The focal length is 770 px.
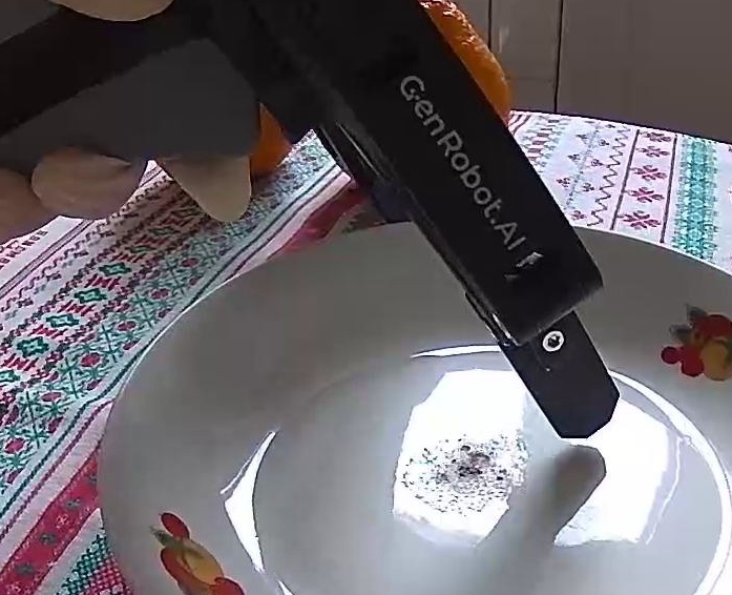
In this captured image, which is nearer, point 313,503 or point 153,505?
point 153,505

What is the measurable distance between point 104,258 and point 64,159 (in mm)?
164

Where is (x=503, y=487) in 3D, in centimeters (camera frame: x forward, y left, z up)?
(19.1, -3.4, -4.8)

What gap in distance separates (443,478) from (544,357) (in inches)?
1.91

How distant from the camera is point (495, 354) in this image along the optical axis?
235 millimetres

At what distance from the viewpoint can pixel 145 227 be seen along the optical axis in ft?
1.14

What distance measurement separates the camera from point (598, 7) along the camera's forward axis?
35.12 inches

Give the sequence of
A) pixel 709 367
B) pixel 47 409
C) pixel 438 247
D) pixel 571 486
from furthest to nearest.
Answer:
pixel 47 409, pixel 709 367, pixel 571 486, pixel 438 247

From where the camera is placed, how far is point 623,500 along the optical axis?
0.18m

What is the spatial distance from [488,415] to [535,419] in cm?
1.3

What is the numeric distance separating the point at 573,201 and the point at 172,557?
24.7cm

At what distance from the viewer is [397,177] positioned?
131 millimetres

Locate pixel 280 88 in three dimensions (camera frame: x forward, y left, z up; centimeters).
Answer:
(16.0, 1.9, 4.4)

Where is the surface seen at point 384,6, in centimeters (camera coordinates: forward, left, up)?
(12.5, -0.1, 4.9)

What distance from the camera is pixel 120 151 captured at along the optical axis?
17.0 centimetres

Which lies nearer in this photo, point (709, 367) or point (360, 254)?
point (709, 367)

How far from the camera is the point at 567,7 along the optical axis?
2.964 ft

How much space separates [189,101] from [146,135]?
1.2 cm

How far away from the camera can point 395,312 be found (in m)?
0.24

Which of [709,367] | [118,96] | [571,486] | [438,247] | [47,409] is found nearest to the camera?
[438,247]

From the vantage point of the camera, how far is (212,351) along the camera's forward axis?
20.9cm

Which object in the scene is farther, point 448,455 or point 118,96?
point 448,455

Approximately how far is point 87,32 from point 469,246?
0.305ft
